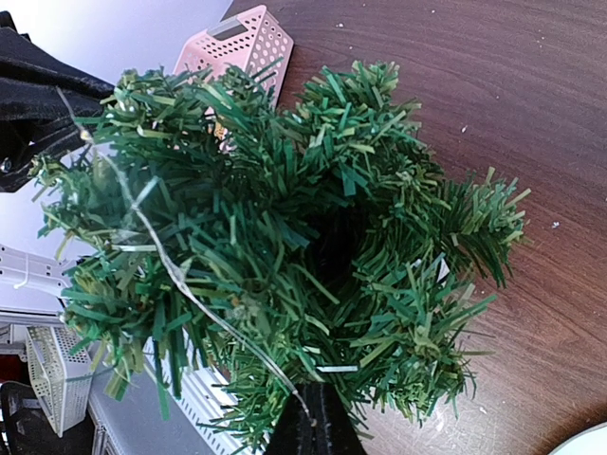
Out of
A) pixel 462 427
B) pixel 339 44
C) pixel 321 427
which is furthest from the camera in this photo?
pixel 339 44

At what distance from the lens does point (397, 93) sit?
339 mm

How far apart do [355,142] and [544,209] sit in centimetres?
24.4

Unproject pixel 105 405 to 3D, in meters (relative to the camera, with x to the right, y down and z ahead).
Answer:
(-0.520, 0.463, 0.624)

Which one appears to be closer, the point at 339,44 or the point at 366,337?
the point at 366,337

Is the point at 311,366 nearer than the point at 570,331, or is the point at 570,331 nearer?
the point at 311,366

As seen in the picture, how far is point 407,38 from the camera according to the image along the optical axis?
1.125 feet

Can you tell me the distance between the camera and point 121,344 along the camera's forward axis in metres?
0.07

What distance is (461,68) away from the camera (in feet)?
0.98

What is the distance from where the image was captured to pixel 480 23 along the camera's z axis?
291mm

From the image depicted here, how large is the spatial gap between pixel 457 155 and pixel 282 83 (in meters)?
0.28

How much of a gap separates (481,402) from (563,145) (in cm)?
25.1

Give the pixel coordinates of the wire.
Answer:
(180, 280)

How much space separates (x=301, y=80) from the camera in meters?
0.43

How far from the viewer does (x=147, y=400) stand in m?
0.51

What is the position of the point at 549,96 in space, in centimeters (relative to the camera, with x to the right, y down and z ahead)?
(24.2, -12.9, 24.1)

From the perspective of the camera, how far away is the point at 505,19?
27.2 cm

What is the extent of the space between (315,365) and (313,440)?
36 millimetres
